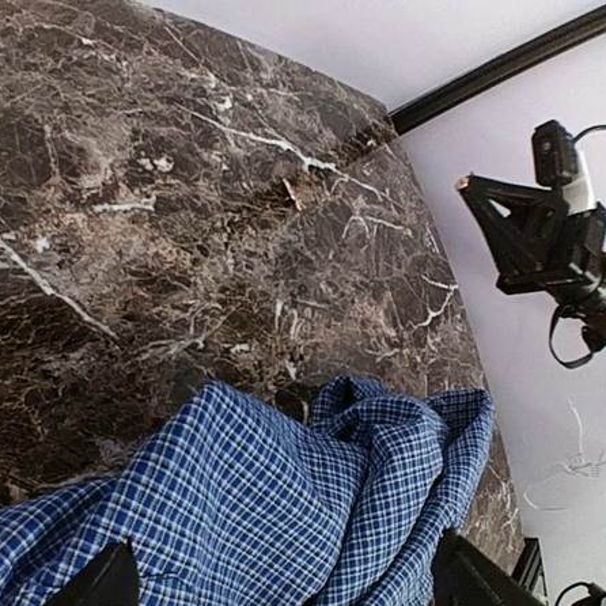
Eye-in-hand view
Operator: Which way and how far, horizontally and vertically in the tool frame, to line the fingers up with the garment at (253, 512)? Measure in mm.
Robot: left by 9 and down by 66
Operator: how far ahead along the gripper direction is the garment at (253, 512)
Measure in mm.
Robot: 78
